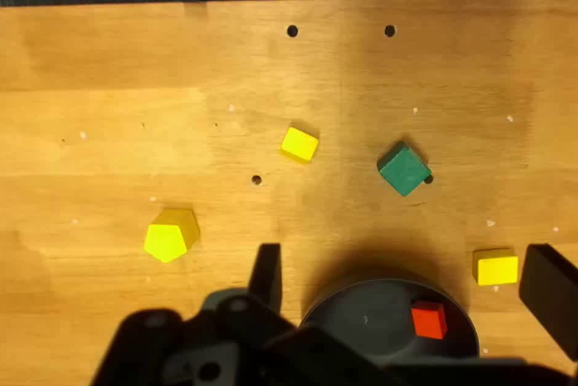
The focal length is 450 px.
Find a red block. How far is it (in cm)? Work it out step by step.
Pixel: (430, 321)
Edges: (429, 301), (429, 337)
Apparent size = 337 - 301 = 36 px
Actual size: about 3.7 cm
Depth = focal length * actual size / apparent size = 450 * 3.7 / 36 = 46.2 cm
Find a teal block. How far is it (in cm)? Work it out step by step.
Pixel: (404, 169)
Edges: (388, 150), (418, 185)
Apparent size = sqrt((418 - 388)^2 + (185 - 150)^2) = 46 px
Actual size: about 4.0 cm
Depth = focal length * actual size / apparent size = 450 * 4.0 / 46 = 39.1 cm
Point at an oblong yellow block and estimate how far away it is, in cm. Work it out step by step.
Pixel: (496, 271)
Edges: (495, 249), (495, 285)
Apparent size = 285 - 249 = 36 px
Actual size: about 3.4 cm
Depth = focal length * actual size / apparent size = 450 * 3.4 / 36 = 42.5 cm
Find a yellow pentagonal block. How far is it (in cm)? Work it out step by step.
Pixel: (165, 241)
Edges: (152, 257), (192, 209)
Apparent size = sqrt((192 - 152)^2 + (257 - 209)^2) = 62 px
Actual size: about 5.6 cm
Depth = focal length * actual size / apparent size = 450 * 5.6 / 62 = 40.6 cm
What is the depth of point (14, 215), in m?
0.443
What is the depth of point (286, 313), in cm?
47.4
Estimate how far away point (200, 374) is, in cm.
11.2
